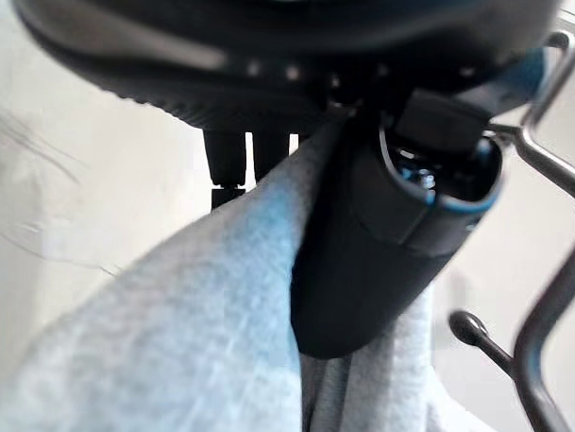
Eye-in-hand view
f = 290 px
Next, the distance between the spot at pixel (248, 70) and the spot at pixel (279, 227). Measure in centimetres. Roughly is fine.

3 cm

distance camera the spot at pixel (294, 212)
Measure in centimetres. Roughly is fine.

6 cm or so.

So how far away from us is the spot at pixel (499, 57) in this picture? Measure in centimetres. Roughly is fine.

The spot at pixel (499, 57) sits about 5 cm away.

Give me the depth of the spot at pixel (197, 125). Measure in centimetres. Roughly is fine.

8 cm or so.

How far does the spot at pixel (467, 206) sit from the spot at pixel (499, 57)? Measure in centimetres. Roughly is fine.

I get 3 cm.

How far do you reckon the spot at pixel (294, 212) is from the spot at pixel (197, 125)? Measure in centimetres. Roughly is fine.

It comes to 4 cm.

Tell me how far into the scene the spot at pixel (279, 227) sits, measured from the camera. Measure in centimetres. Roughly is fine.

It's roughly 6 cm from the lens.

